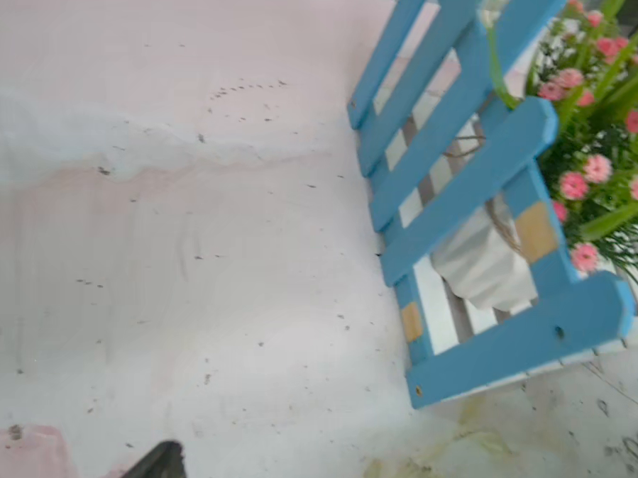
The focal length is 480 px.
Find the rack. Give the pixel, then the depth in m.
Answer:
(479,196), 0.214 m

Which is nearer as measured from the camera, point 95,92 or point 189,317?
point 189,317

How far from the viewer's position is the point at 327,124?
1.148ft

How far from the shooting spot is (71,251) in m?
0.281

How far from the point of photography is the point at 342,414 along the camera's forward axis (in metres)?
0.277

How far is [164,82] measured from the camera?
0.331 m

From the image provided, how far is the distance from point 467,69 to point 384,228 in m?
0.134

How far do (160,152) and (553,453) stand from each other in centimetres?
30.3

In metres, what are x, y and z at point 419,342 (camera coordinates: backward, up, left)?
(-0.285, -0.057, -0.062)

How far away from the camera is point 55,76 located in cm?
31.6

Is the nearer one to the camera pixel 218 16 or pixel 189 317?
pixel 189 317

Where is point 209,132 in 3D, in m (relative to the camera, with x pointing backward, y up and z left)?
(-0.326, 0.066, 0.067)

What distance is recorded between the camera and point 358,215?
0.328 meters

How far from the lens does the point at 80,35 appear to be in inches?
13.01

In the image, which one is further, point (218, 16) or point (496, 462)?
point (218, 16)

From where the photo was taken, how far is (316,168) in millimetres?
334

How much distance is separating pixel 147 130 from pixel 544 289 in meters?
0.249

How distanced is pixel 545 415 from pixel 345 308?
5.83 inches
